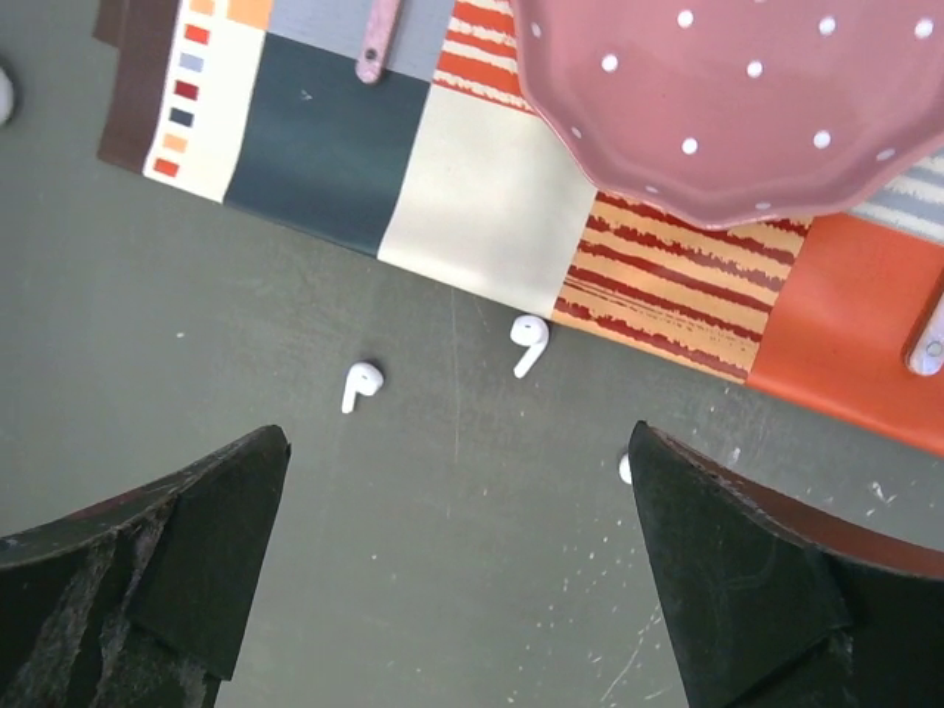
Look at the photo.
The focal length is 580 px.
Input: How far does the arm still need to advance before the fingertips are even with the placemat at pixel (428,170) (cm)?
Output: 17.2
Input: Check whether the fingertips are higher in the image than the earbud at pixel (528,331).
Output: No
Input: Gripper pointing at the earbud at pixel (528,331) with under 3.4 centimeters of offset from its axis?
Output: No
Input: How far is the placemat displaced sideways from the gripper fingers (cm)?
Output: 1.7 to the left
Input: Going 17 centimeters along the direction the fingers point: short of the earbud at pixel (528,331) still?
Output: No
